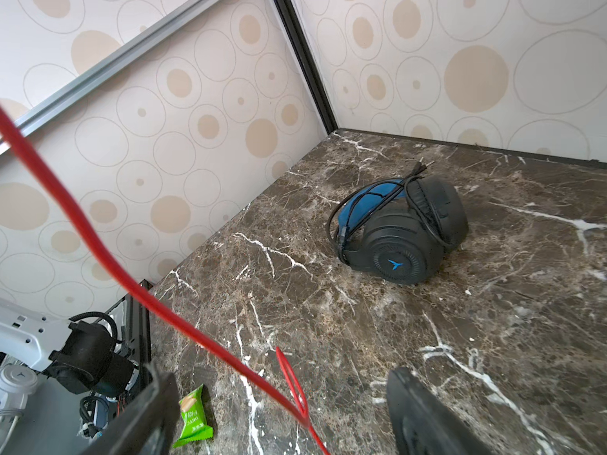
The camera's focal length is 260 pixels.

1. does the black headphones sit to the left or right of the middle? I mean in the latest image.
right
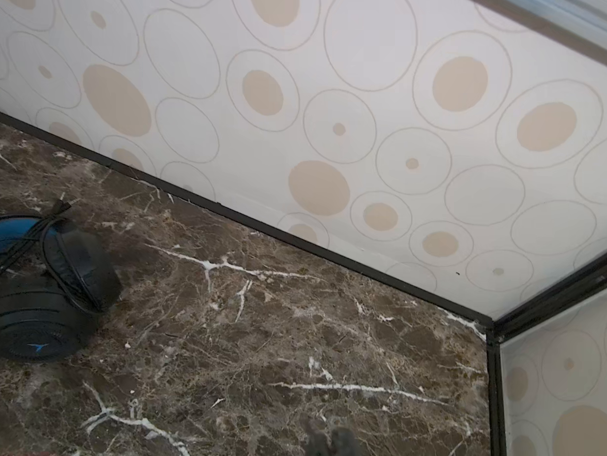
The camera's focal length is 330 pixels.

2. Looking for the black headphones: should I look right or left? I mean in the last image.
left
